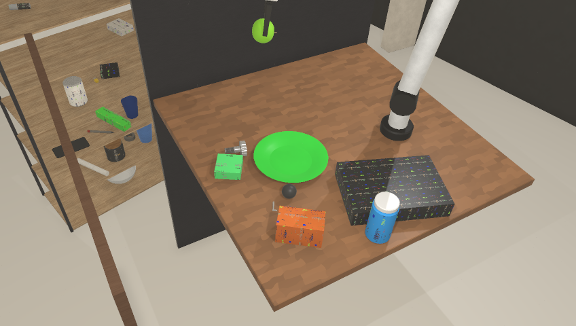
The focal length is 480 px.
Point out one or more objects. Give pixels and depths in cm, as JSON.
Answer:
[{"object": "box", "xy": [228, 166], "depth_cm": 140.1}, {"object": "bolt", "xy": [238, 149], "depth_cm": 145.6}, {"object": "plate", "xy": [291, 157], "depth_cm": 148.1}]

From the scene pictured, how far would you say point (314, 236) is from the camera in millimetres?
1217

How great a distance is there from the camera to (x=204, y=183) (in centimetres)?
139.1

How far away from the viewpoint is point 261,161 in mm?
1444

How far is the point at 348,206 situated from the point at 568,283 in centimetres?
154.5

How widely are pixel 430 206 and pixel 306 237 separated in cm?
35.7

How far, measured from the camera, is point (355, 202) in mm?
1293

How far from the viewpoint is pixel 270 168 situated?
1439 mm

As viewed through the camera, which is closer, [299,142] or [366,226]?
[366,226]

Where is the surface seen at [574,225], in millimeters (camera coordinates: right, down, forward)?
(1498, 325, 2496)

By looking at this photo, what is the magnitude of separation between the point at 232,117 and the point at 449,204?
74.9 centimetres

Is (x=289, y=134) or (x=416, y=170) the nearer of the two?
(x=416, y=170)

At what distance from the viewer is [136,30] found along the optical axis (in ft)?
4.82

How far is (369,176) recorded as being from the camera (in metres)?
1.37

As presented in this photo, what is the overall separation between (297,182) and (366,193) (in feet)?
0.66

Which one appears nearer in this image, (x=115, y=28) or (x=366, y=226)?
(x=366, y=226)

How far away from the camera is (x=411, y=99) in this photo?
57.06 inches

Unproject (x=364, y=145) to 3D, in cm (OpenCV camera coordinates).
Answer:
(24.8, -5.8, 154.5)
